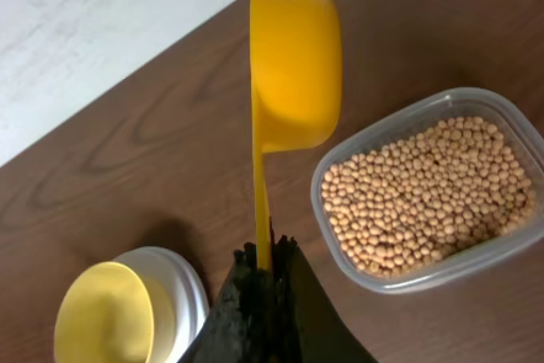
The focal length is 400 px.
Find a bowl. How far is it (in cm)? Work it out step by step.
Location: (465, 101)
Edge pixels: (328, 243), (543, 141)
Span in pixels = √((543 - 328)² + (243 - 141)²) = 238 px
Real span ≈ 16.0 cm
Distance = focal length · real span / span in pixels = 400 · 16.0 / 238 = 26.9 cm
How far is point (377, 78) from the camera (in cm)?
40.7
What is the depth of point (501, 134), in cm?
29.3
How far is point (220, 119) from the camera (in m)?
0.481
